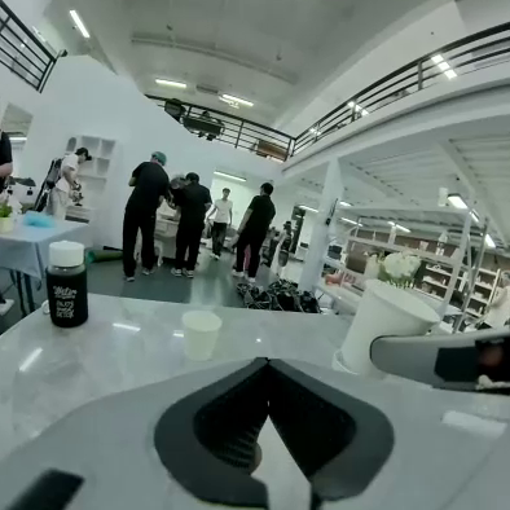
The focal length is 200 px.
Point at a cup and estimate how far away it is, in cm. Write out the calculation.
Location: (201, 326)
Edge pixels: (184, 335), (218, 335)
Size in the image = 218 - 184 = 34 px
Actual size ≈ 5.9 cm
Distance from the camera = focal length · actual size / size in the image = 200 · 5.9 / 34 = 34.7 cm
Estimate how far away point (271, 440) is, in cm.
20.9
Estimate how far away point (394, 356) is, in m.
0.115
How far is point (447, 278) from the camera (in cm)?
485.1
